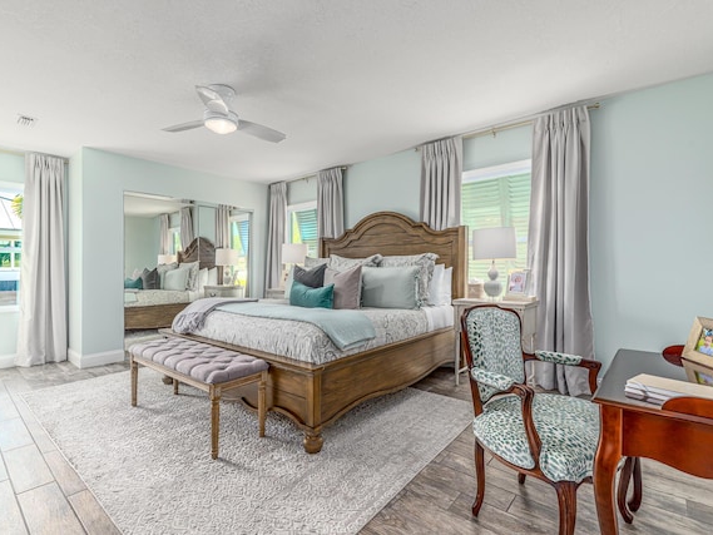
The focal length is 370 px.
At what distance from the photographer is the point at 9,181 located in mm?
4175

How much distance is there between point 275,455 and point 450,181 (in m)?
3.27

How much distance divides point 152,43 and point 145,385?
2.95 m

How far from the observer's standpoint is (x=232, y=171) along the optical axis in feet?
17.7

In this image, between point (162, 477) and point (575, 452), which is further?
point (162, 477)

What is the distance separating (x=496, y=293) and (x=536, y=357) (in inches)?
64.0

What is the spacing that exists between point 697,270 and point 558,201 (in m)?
1.12

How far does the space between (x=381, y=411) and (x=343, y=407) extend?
19.4 inches

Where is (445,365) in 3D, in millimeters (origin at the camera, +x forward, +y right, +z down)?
(4161, 995, 1101)

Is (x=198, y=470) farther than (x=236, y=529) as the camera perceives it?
Yes

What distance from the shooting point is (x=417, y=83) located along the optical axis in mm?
2901

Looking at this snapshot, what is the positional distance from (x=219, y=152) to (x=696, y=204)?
4703mm

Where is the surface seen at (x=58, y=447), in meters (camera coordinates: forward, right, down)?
(2.29, -1.92, 1.16)

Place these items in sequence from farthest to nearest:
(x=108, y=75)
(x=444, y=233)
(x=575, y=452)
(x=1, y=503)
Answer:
(x=444, y=233), (x=108, y=75), (x=1, y=503), (x=575, y=452)

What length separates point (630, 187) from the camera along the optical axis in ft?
10.5

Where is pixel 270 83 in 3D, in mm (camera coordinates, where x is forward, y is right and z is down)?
(2826, -677, -1433)

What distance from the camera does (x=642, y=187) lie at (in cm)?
315

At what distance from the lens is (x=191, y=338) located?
322cm

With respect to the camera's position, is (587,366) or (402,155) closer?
(587,366)

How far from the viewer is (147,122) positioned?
350 centimetres

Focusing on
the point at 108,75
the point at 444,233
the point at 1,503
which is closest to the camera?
the point at 1,503

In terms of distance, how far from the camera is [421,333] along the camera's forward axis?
3.47m

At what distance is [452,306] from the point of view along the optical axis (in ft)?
12.7
